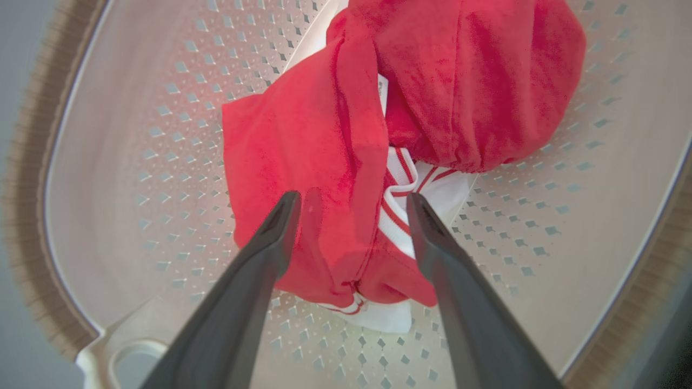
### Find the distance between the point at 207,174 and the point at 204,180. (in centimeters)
Around 0.4 centimeters.

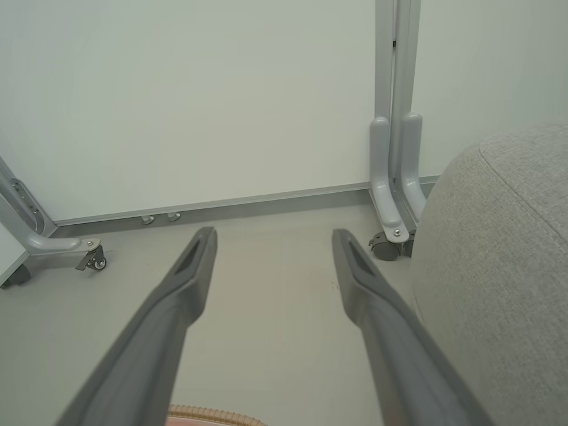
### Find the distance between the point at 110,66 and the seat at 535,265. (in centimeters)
Around 73.1 centimeters.

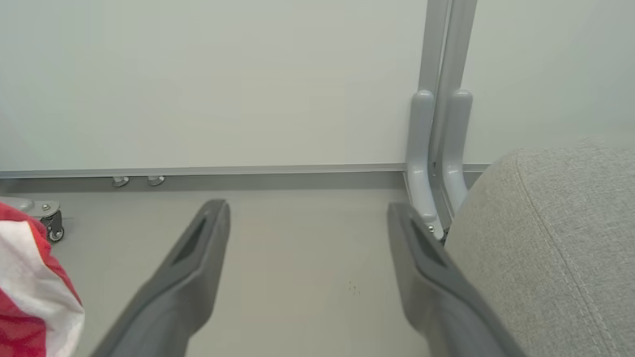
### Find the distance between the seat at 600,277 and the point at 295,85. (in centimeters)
Around 55.9 centimeters.

